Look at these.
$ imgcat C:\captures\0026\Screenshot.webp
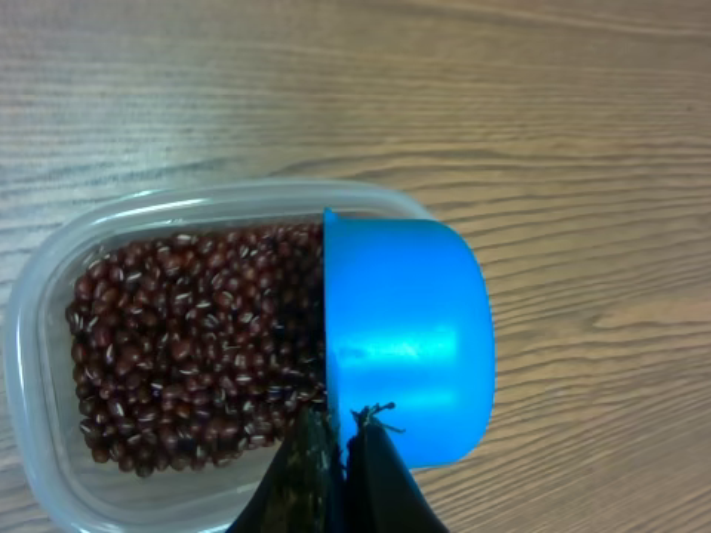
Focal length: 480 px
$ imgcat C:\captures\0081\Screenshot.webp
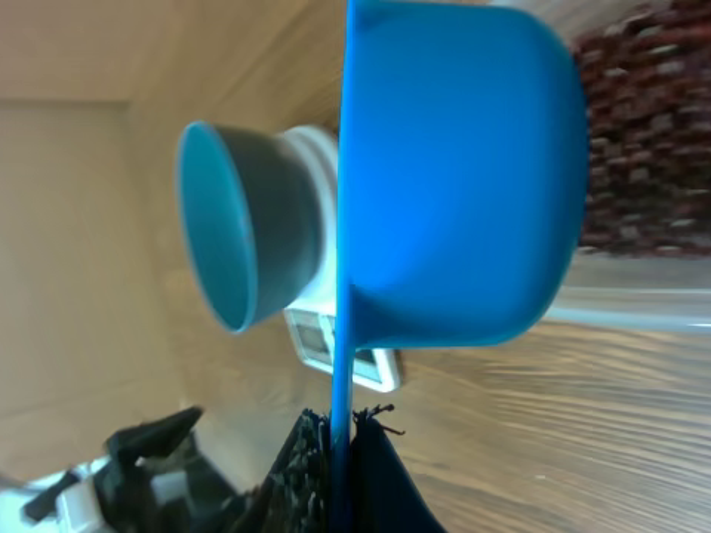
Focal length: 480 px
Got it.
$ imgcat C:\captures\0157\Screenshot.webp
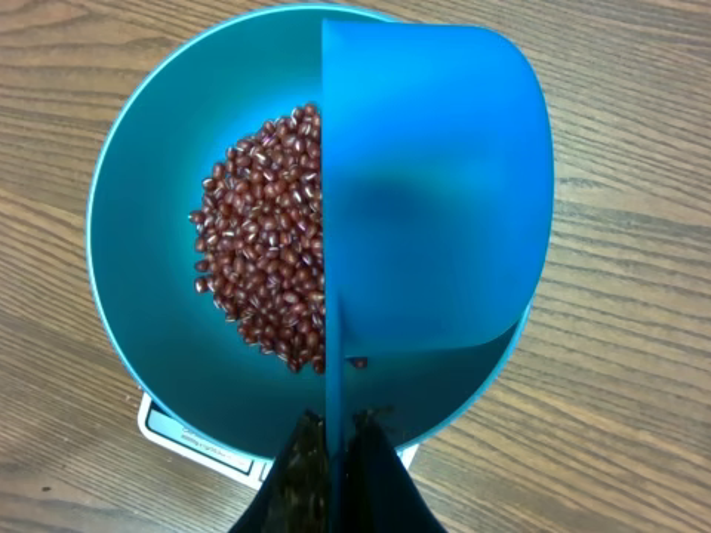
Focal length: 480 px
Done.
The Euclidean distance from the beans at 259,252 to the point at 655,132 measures 8.4 inches.
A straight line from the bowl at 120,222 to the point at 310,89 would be 3.9 inches long.
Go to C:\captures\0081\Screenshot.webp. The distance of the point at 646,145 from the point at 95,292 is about 42.9 inches.
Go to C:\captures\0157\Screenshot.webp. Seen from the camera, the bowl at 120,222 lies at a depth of 7.5 inches.
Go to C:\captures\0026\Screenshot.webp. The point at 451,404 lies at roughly 4.6 inches from the camera.
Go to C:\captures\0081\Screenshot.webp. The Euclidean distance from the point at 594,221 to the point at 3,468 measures 46.2 inches.
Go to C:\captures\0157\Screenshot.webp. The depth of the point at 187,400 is 7.4 inches.
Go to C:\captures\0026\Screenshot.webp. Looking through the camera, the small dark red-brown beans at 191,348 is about 6.8 inches away.
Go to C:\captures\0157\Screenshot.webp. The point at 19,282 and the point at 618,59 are 14.5 inches apart.
